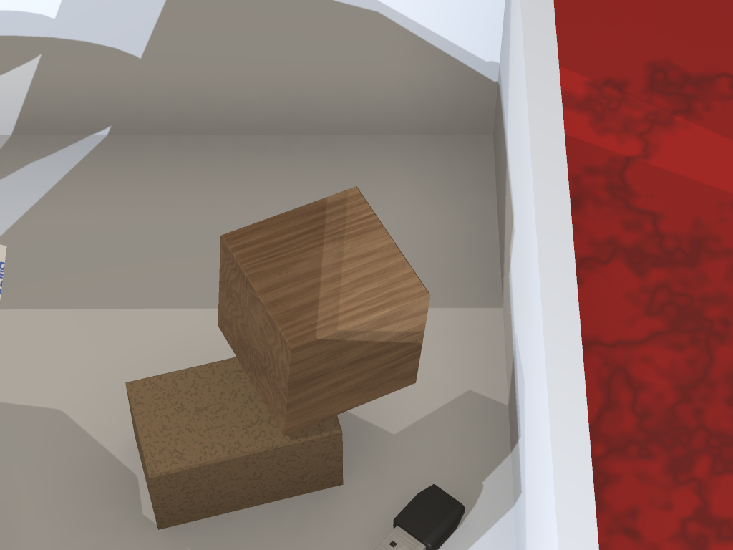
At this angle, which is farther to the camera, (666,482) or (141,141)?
(141,141)

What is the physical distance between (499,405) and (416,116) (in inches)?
4.80

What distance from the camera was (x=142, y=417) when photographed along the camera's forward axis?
2.070 ft

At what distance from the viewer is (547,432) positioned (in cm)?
54.2

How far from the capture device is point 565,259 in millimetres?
567

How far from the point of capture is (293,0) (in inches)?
26.95

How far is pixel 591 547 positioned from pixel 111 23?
0.921 ft

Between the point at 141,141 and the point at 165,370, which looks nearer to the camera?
the point at 165,370

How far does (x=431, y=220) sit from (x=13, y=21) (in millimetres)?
164

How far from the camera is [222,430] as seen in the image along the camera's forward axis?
2.062 ft

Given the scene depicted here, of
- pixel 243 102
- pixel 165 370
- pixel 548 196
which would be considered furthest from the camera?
pixel 243 102

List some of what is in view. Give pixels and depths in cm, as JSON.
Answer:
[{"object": "cube", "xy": [321, 309], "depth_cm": 59.7}]

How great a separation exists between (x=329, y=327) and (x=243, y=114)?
6.43 inches

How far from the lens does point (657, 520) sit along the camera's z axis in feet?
2.144

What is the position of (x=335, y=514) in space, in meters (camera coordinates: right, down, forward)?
(-0.010, 0.078, 0.651)

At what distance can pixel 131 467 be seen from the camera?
66.1cm

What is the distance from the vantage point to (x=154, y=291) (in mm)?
702

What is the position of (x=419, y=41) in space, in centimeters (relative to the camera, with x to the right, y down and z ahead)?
(1.9, -8.2, 70.2)
